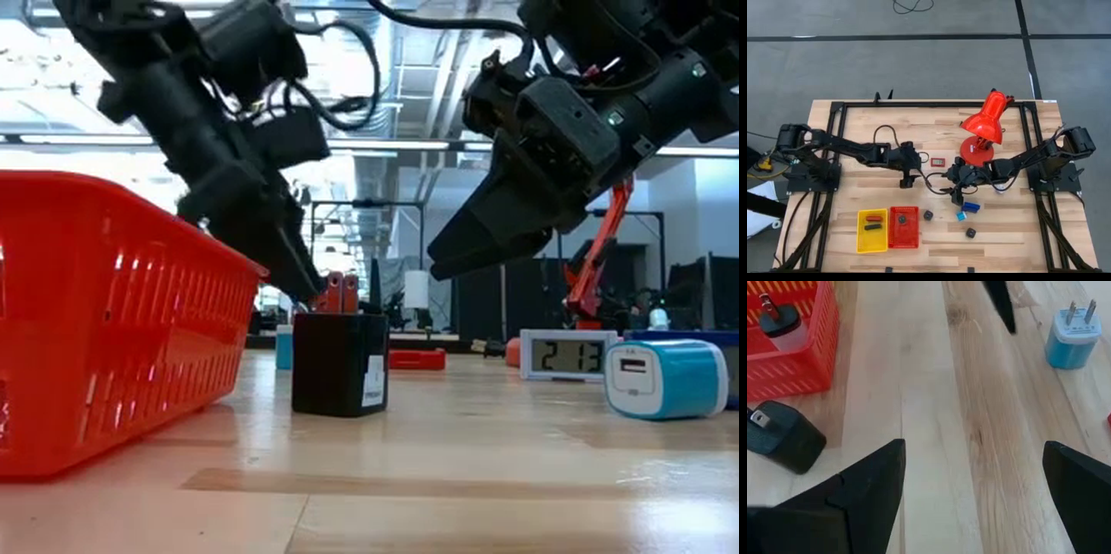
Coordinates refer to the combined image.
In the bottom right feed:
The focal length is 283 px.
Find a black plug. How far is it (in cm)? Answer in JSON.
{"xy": [781, 433], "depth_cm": 16.3}
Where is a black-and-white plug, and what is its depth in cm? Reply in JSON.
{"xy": [777, 324], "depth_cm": 21.9}
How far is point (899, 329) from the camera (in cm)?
25.6
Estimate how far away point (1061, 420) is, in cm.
19.4
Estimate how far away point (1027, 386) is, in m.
0.21
